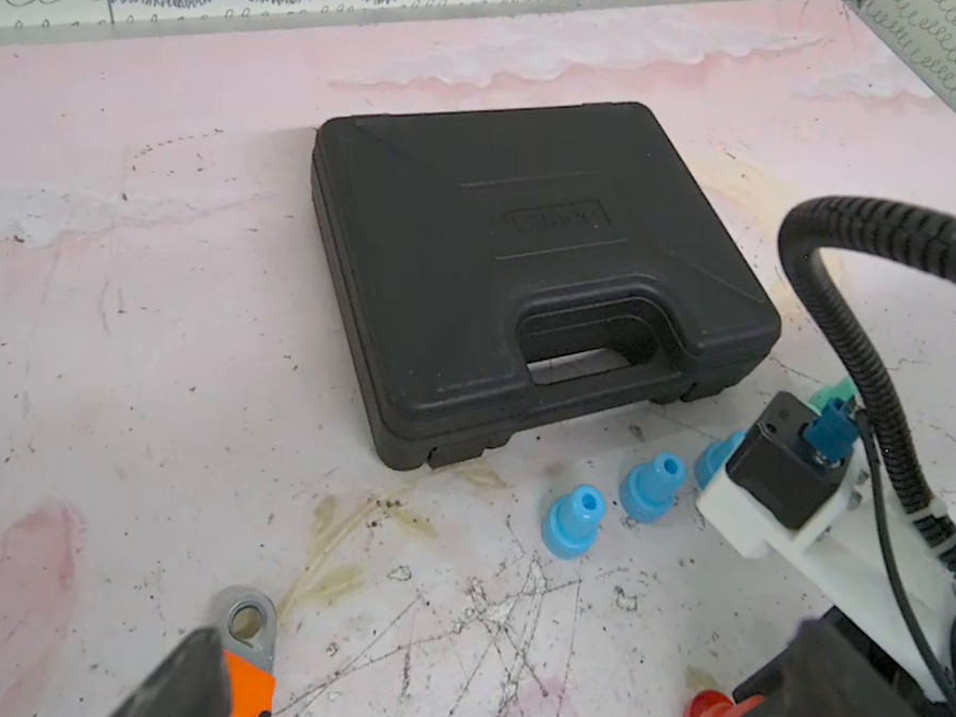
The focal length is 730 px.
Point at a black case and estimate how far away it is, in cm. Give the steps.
Position in the image: (526, 234)
Endpoints: (507, 110), (584, 413)
Apparent span = sqrt((584 - 507)^2 + (413 - 110)^2) = 313 px
Actual span ≈ 18.1 cm
Distance from the camera = focal length * actual span / apparent span = 730 * 18.1 / 313 = 42.2 cm
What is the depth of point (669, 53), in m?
0.674
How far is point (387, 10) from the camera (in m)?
0.625
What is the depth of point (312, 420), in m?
0.373
